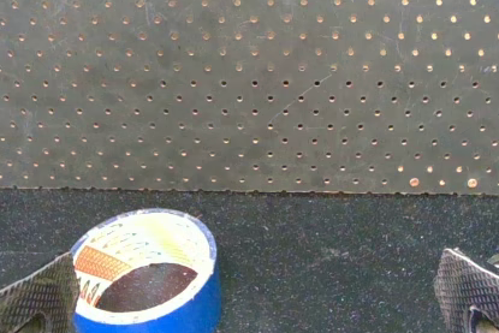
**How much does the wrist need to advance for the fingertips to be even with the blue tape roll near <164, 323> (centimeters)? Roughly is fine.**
6

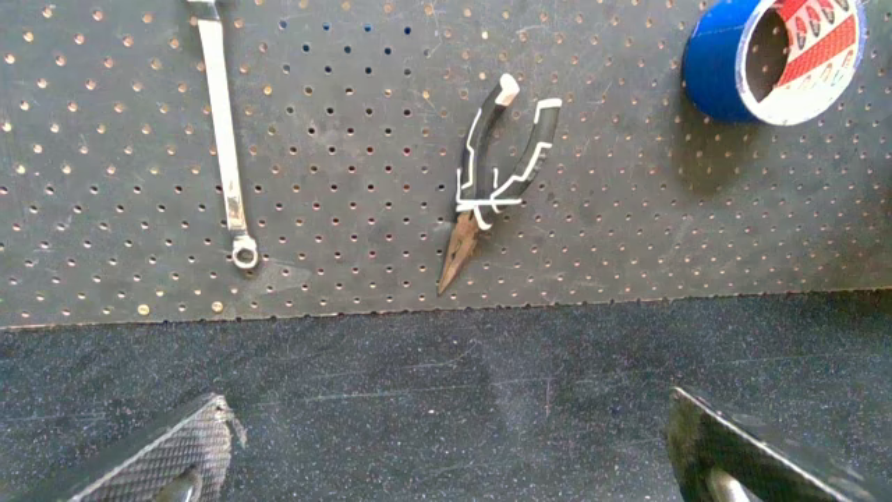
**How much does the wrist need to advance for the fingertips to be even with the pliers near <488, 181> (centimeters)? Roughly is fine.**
26

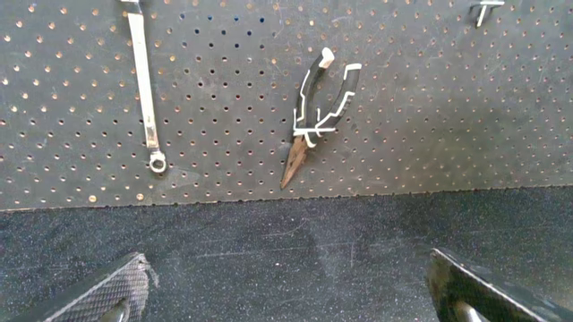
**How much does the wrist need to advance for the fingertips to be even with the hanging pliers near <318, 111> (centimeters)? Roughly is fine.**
26

